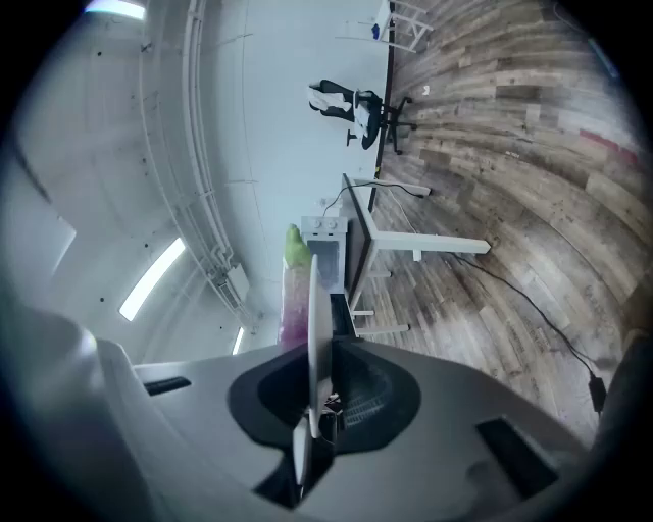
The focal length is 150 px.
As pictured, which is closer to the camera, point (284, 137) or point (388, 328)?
point (388, 328)

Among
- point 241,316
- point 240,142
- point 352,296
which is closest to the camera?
point 352,296

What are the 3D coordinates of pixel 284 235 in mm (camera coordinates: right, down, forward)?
(-903, -475, 3117)

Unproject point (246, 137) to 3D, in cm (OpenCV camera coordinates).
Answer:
(-125.6, -187.0, 186.2)

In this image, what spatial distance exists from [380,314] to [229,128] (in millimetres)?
3732

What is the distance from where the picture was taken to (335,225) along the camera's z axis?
760mm

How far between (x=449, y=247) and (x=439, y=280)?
62.5 centimetres

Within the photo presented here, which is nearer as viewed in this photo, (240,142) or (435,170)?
(435,170)

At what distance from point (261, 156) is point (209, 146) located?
3.211 ft

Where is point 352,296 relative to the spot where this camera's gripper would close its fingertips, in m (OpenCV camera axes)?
(0.136, 0.147, 0.679)

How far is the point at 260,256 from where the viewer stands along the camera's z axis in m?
3.494

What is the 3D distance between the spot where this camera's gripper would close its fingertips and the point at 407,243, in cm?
56.3

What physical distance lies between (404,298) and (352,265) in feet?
3.903

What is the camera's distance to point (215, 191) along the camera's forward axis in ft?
7.882

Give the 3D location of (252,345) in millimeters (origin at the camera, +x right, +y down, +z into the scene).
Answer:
(-2278, 2652, 4049)

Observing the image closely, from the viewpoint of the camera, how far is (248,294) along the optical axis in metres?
4.444

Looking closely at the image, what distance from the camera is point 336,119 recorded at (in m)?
1.764

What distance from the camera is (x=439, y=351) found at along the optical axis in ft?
3.059

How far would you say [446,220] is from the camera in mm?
959

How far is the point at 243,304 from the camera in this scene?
12.063 feet

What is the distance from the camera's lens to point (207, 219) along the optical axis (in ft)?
7.327

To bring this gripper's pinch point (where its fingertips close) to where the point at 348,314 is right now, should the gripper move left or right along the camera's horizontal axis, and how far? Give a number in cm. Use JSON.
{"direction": "right", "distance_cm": 9.8}

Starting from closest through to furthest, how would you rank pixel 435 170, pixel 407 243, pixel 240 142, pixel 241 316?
1. pixel 407 243
2. pixel 435 170
3. pixel 240 142
4. pixel 241 316

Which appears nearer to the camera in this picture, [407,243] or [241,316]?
[407,243]

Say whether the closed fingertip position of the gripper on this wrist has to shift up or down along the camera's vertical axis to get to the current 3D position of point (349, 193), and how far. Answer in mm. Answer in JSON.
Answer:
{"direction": "up", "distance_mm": 410}

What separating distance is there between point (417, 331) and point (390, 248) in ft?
3.827

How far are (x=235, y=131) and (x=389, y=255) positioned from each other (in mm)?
2979
